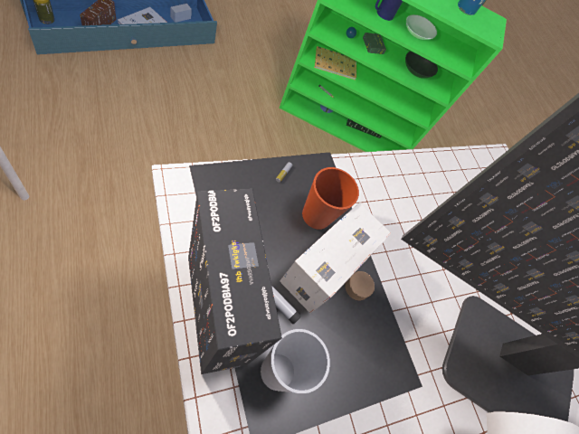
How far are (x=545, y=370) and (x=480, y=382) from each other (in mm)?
98

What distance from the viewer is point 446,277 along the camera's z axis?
2.317ft

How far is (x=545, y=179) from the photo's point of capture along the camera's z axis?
0.38m

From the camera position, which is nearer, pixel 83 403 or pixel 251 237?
pixel 251 237

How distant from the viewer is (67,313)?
128.4 centimetres

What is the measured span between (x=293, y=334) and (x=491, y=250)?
259mm

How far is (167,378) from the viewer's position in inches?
50.24

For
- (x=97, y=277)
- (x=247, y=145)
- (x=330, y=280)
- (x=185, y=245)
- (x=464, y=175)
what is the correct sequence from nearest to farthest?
(x=330, y=280) < (x=185, y=245) < (x=464, y=175) < (x=97, y=277) < (x=247, y=145)

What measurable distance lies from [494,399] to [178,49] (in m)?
1.92

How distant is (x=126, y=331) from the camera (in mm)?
1306

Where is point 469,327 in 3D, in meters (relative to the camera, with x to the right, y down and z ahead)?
(0.300, 0.184, 0.660)

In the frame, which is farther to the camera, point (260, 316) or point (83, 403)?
point (83, 403)

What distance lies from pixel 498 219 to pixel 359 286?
0.25 m

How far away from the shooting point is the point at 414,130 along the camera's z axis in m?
1.90

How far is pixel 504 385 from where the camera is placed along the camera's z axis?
0.63 metres

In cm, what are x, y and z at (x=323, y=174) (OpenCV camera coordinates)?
(5.4, -6.8, 62.8)

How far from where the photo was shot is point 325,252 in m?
0.56
